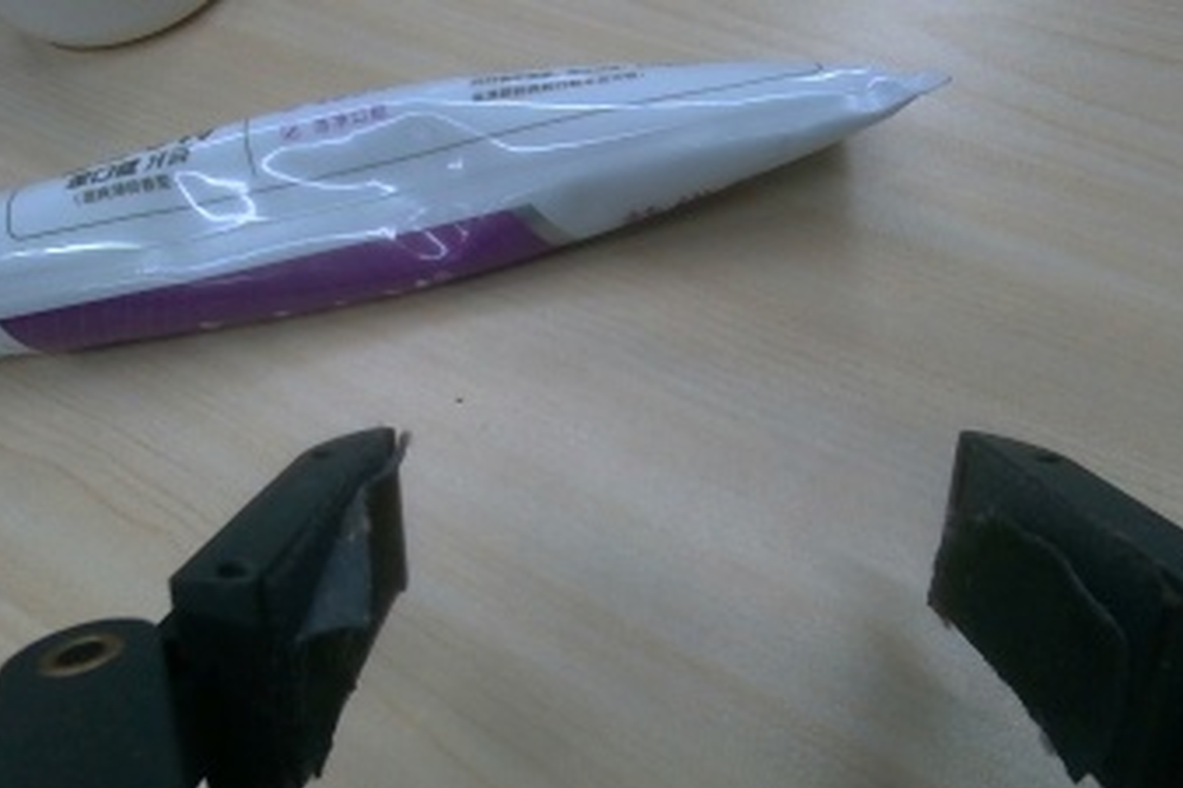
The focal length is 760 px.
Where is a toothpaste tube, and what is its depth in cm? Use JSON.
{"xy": [386, 194], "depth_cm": 14.3}
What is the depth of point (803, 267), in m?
0.151
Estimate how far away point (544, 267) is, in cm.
15.8
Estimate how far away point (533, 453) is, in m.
0.140
